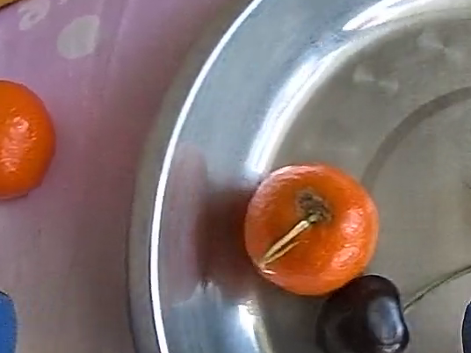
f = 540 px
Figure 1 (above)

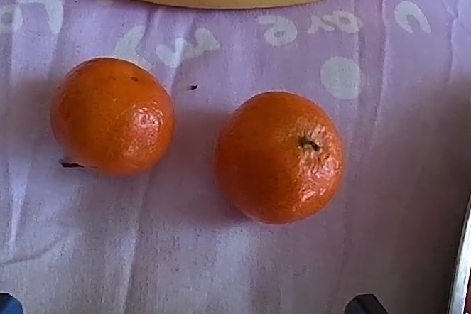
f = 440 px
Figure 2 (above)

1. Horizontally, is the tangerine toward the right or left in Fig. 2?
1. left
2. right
1
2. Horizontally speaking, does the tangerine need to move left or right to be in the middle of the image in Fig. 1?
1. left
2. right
1
